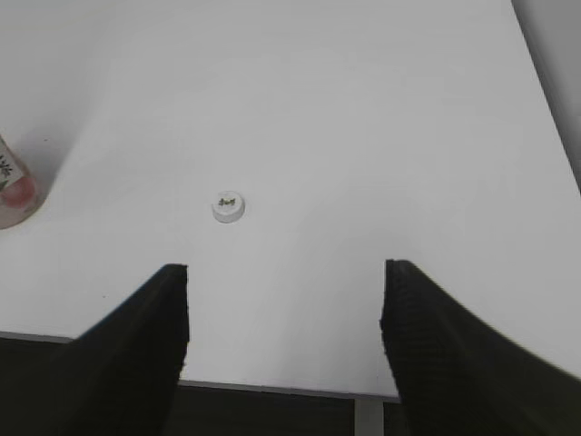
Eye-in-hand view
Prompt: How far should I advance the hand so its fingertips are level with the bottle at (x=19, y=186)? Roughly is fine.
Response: 10in.

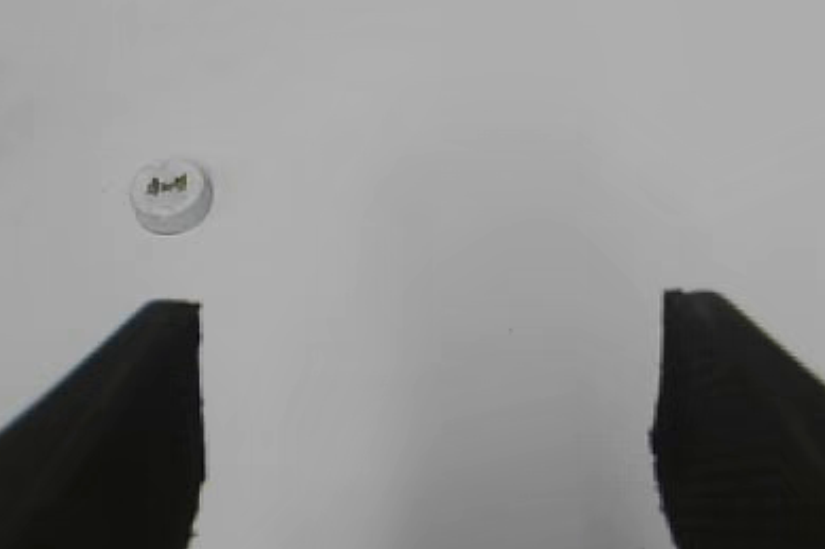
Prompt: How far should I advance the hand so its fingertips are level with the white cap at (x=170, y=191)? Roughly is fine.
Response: 10in.

